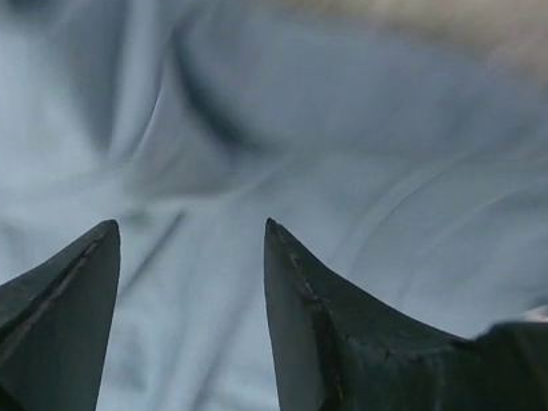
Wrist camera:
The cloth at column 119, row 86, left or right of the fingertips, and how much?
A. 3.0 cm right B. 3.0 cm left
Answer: B
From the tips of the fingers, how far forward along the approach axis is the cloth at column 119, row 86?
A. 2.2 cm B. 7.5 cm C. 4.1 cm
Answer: B
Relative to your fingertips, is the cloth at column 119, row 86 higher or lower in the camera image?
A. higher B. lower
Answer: A
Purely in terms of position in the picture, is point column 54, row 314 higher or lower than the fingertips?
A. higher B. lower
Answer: B
